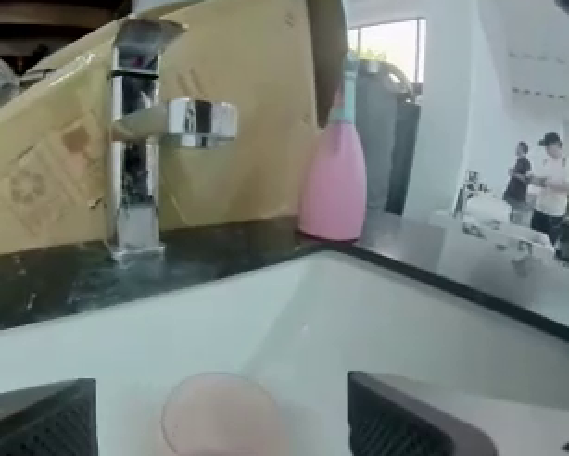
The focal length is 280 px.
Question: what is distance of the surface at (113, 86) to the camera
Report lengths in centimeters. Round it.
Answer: 17

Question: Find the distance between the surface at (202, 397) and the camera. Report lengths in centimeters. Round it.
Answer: 17

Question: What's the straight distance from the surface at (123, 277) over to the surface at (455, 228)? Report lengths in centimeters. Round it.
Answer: 111

